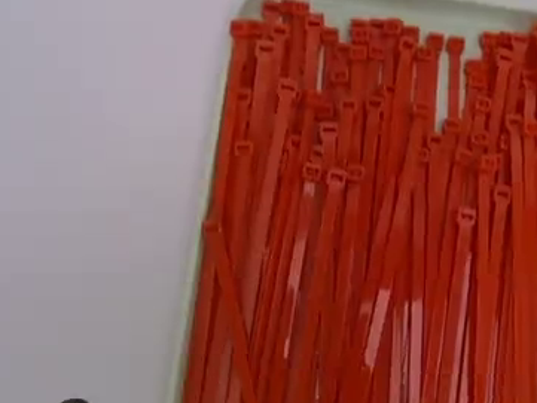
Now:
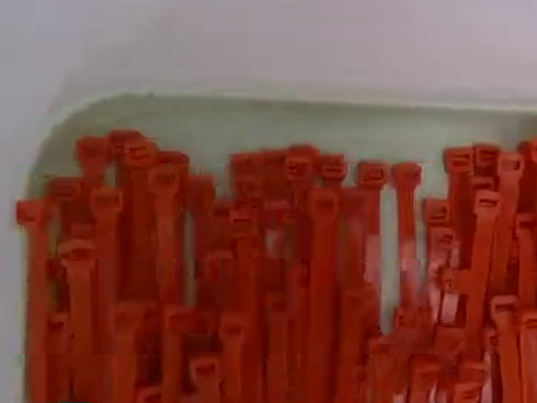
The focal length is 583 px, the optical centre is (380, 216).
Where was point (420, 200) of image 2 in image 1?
[463, 60]
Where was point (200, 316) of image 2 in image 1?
[327, 100]
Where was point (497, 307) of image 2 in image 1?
[510, 121]
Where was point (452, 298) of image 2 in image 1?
[481, 115]
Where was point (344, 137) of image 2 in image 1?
[420, 17]
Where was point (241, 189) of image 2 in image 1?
[358, 34]
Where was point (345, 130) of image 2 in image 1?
[421, 14]
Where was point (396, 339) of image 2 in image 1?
[445, 135]
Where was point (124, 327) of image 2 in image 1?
[284, 97]
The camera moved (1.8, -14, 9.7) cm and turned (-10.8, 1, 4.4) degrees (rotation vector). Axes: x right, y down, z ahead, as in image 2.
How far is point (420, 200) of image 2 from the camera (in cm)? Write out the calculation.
Match in image 1: (463, 60)
Lens distortion: small
Without the rotation = (463, 60) rotated by (10.8, -1, -4.4) degrees = (441, -71)
Shift in y = -71 − 200 = -271 px
Pixels from centre = -71 − 216 = -287 px
Depth = (focal length × move down − pixels from centre × move ahead) / shift = (583 × (-14) − (-287) × 9.7) / (-271) = (-8162 − (-2783.9)) / (-271) = -5378.1 / (-271) = 19.8 cm
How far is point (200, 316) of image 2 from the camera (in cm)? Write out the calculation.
Match in image 1: (327, 100)
Lens distortion: small
Without the rotation = (327, 100) rotated by (10.8, -1, -4.4) degrees = (300, -15)
Shift in y = -15 − 316 = -331 px
Pixels from centre = -15 − 216 = -231 px
Depth = (focal length × move down − pixels from centre × move ahead) / shift = (583 × (-14) − (-231) × 9.7) / (-331) = (-8162 − (-2240.7)) / (-331) = -5921.3 / (-331) = 17.9 cm
